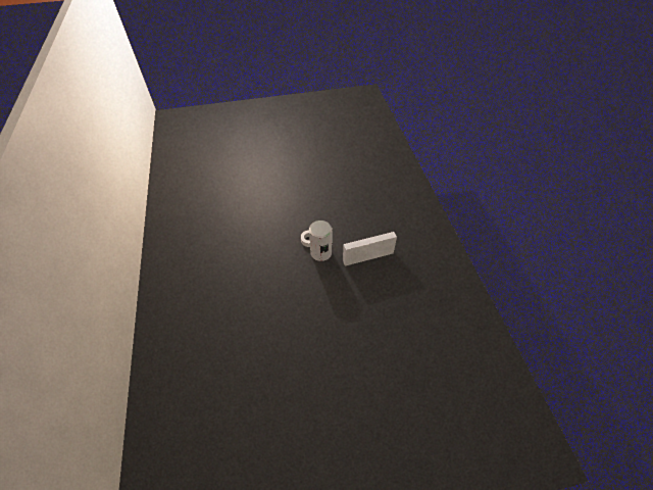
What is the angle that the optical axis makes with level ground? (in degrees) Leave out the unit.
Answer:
52
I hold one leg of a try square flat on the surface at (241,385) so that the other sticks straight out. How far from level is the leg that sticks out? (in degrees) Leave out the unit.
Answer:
90
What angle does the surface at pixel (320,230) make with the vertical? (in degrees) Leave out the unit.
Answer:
89
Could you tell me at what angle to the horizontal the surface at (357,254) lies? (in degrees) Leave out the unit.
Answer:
90
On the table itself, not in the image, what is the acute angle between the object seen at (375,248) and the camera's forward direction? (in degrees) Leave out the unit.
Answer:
73
